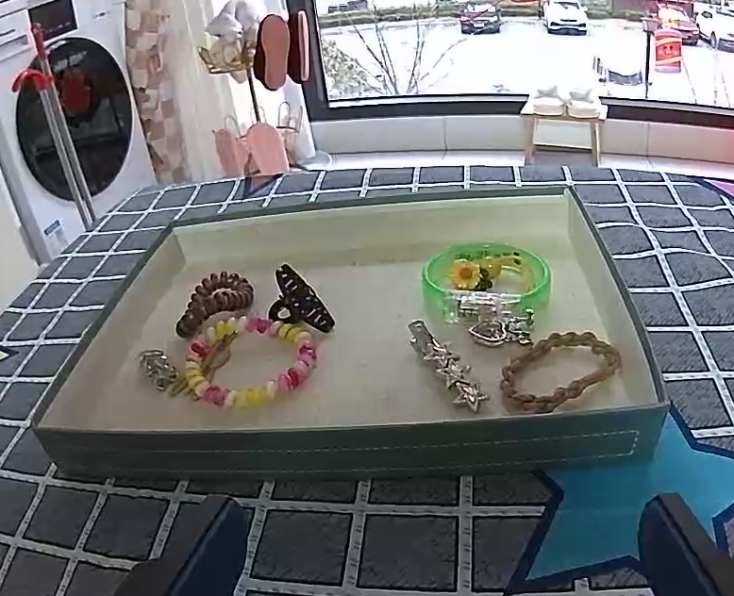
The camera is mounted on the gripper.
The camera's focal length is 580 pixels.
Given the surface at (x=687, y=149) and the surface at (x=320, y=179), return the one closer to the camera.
surface at (x=320, y=179)
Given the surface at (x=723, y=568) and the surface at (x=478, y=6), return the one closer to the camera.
surface at (x=723, y=568)
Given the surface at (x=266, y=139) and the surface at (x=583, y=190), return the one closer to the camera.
surface at (x=583, y=190)
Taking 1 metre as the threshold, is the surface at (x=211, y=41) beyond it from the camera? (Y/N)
Y
